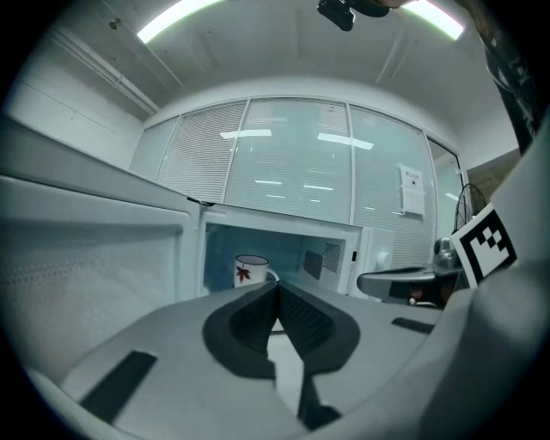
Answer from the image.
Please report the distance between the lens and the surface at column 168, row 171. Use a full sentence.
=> The camera is separated from the surface at column 168, row 171 by 125.4 cm.
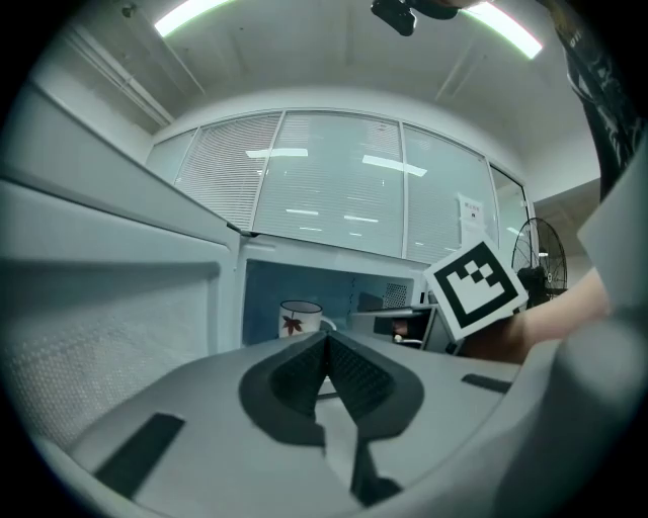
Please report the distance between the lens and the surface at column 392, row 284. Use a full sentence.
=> The camera is separated from the surface at column 392, row 284 by 31.2 cm.
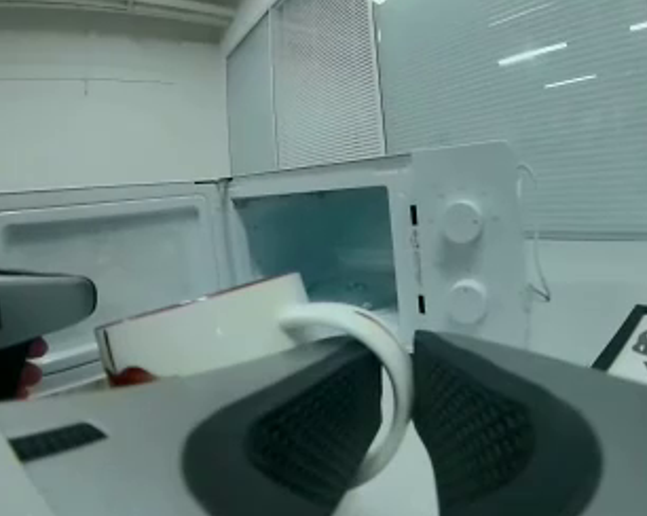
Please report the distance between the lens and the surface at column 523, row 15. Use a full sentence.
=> The camera is separated from the surface at column 523, row 15 by 65.6 cm.
